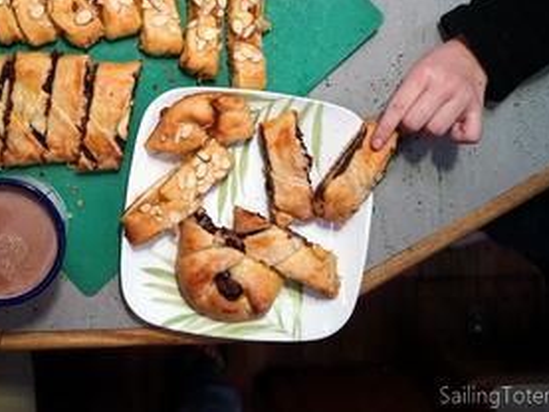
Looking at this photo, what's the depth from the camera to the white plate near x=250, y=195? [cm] About 93.9 centimeters.
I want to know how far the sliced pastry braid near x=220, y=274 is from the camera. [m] About 0.899 meters.
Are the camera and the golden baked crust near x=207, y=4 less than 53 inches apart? Yes.
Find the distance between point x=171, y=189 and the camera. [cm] About 91.4 centimeters.
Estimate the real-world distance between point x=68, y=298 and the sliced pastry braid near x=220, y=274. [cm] About 12.9 centimeters.
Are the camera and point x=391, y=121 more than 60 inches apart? No.
